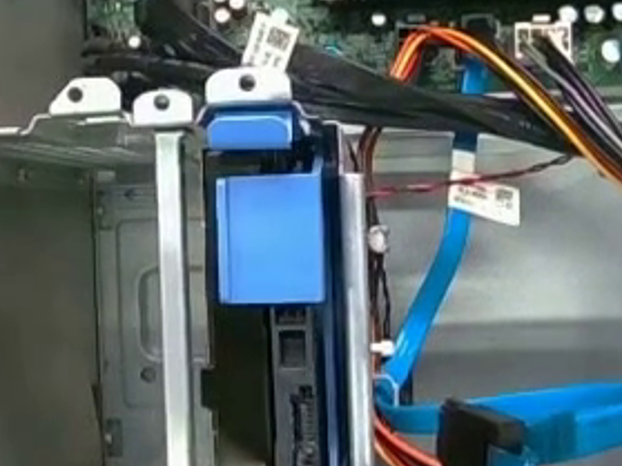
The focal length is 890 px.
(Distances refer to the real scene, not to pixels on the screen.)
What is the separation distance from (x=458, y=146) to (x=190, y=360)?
12.5cm

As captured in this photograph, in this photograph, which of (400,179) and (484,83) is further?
(400,179)

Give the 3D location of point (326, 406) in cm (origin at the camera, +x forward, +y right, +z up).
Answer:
(18.9, 0.3, -3.7)

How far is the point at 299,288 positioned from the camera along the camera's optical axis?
0.592ft

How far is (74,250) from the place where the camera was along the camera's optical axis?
1.015 feet

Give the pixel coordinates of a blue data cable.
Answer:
(551, 413)

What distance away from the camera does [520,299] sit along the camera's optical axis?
1.099ft

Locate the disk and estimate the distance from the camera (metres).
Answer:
(270,250), 0.181 metres

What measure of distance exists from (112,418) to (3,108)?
0.149 metres

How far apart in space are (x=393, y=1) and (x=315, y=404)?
0.175m

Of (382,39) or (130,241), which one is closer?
(382,39)

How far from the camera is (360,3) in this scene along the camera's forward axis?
0.315 metres

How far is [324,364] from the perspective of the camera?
0.617 feet

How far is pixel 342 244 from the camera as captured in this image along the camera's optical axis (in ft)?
0.629

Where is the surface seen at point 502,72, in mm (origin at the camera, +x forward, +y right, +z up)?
(268, 58, 49)

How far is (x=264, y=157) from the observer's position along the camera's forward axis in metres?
0.186

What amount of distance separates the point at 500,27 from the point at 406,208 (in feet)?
0.243

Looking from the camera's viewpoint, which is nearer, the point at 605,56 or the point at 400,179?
the point at 605,56

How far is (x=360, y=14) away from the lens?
0.316m
